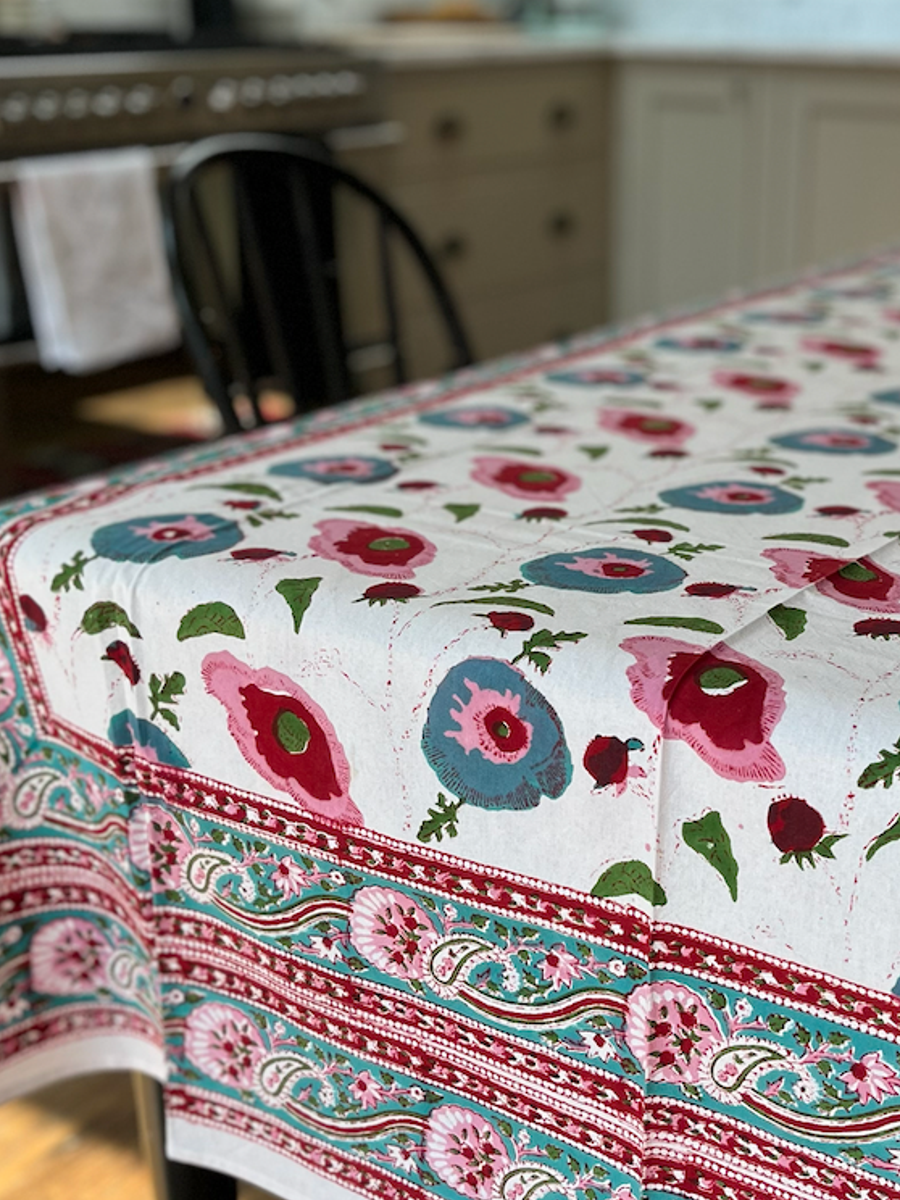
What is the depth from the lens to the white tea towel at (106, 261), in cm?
281.4
